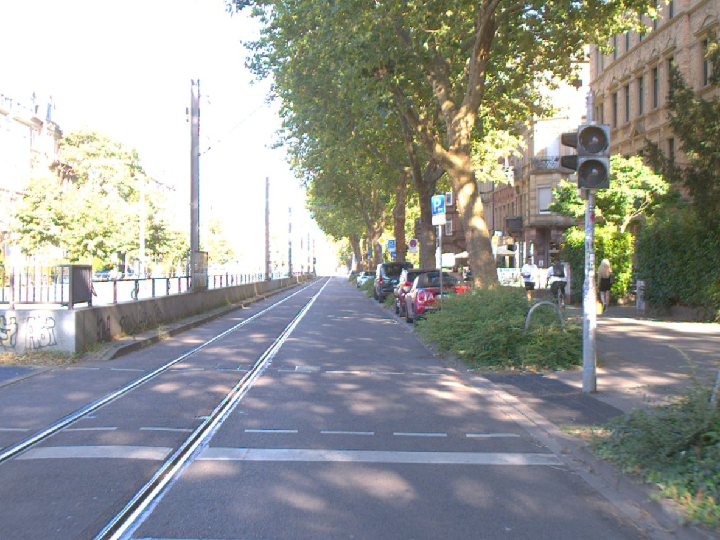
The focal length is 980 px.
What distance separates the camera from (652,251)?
28.3 m

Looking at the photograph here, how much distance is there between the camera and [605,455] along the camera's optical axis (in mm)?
7521

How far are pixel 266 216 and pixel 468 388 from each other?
5106cm

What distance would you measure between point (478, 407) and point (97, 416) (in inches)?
154

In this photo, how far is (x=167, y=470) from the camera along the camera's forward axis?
21.7 ft

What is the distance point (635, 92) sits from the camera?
5047 cm

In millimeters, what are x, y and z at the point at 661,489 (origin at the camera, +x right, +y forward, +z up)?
(1899, 6231, -1314)

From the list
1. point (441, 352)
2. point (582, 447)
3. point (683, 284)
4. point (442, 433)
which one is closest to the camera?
point (582, 447)

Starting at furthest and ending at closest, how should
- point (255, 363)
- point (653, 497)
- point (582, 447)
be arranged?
1. point (255, 363)
2. point (582, 447)
3. point (653, 497)

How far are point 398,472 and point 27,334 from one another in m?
10.8

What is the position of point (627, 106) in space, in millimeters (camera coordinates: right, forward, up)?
(14012, 51578, 8157)

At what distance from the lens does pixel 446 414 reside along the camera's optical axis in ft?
32.4

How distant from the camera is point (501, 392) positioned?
11.7 meters

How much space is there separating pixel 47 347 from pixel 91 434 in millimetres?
8443

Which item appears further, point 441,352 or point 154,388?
point 441,352

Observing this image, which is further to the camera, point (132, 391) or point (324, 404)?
point (132, 391)

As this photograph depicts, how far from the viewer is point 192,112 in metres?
30.5

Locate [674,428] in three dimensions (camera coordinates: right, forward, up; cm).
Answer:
(215, 678, -104)

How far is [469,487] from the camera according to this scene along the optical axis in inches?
252

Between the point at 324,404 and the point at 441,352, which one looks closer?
the point at 324,404

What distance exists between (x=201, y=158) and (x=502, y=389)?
66.8ft

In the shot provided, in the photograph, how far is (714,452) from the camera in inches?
247

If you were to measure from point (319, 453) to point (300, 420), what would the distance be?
62.9 inches
